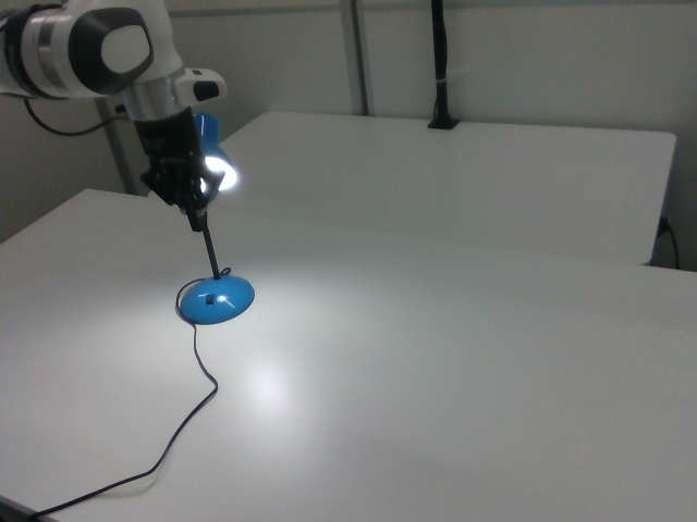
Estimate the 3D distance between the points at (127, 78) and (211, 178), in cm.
17.9
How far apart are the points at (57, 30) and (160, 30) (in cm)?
12.7
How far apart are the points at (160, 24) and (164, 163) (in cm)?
18.9
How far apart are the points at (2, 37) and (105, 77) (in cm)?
12.9
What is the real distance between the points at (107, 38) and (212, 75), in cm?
16.8
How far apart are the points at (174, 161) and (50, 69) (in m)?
0.21
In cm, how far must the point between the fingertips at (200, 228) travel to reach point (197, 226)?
1.6
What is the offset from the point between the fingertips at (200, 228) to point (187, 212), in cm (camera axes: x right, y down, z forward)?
-1.3, -2.2, -2.4
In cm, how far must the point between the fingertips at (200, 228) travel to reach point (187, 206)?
4.3
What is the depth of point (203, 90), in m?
0.84
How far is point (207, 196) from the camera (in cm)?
90.3
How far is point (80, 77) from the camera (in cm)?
70.8
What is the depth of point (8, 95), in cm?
77.5
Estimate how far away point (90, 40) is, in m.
0.70
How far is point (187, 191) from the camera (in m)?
0.91
